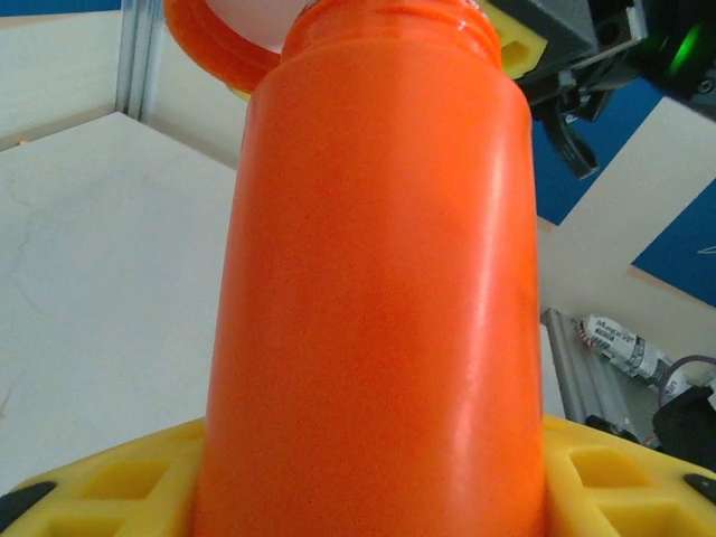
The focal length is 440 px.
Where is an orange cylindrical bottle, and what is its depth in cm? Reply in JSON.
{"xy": [374, 411], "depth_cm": 5.1}
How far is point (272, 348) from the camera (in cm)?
5.5
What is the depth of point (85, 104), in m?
0.582
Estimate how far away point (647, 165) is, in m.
0.564
